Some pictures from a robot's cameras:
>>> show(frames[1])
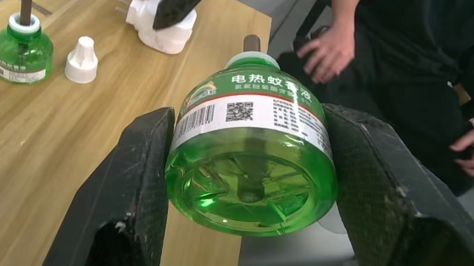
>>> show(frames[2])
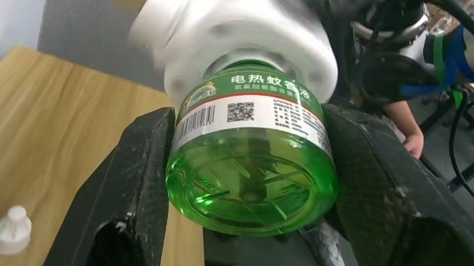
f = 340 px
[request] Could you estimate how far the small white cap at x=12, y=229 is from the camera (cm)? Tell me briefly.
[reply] 26.7 centimeters from the camera.
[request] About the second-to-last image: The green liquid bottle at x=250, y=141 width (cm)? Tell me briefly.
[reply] I'd put it at 3.9 centimeters.
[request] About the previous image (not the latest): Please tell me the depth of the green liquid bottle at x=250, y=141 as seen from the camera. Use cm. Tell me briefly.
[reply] The depth is 7.1 centimeters.
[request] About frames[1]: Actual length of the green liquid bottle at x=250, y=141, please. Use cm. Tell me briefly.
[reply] around 5.5 centimeters
